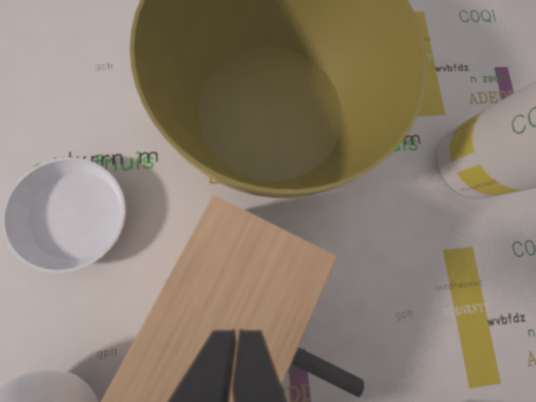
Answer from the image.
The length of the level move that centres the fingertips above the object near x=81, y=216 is 4.3 inches.
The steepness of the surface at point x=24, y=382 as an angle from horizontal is 79°.
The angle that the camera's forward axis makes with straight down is 11°.
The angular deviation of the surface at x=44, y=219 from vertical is 90°.
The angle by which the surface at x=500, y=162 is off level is 90°.
